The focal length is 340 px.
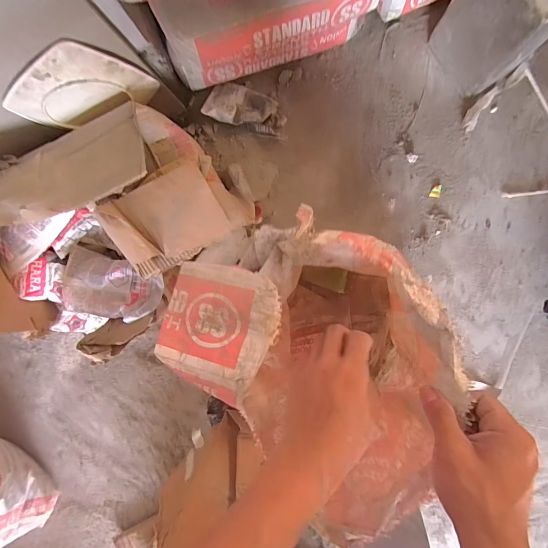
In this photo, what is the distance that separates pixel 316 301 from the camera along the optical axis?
64.4 centimetres

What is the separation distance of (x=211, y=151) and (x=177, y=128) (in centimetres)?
13.0

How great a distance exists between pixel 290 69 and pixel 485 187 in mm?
485

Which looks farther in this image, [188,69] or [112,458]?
[112,458]

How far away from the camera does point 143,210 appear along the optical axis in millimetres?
601

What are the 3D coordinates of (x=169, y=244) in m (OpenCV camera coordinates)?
(-0.190, -0.054, 0.618)

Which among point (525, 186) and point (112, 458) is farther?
point (112, 458)

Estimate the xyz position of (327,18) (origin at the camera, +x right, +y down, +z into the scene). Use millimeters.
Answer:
(89, -425, 563)

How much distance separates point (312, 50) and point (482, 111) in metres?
0.374

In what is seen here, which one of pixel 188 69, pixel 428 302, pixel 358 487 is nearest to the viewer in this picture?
pixel 428 302

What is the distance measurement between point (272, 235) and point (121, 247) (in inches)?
13.13

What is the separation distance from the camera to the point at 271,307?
13.88 inches

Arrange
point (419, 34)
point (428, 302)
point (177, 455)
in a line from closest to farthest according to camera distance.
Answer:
point (428, 302), point (419, 34), point (177, 455)

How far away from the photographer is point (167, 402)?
0.854 metres

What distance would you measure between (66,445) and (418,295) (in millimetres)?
966

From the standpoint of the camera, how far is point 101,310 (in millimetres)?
702

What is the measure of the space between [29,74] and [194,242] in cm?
34.7

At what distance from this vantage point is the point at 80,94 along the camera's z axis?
56.2 cm

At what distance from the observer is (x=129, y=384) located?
0.852 meters

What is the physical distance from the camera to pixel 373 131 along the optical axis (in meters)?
0.728

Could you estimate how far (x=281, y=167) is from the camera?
739 mm

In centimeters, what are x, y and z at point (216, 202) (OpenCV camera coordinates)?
(-10.9, -13.5, 63.5)
